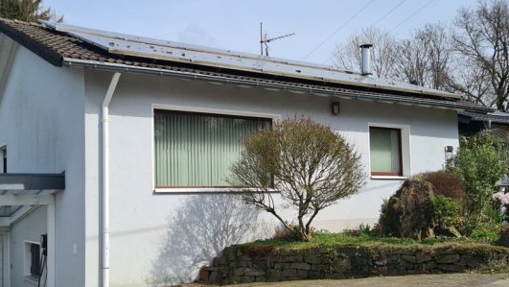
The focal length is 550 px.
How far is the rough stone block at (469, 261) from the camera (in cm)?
834.4
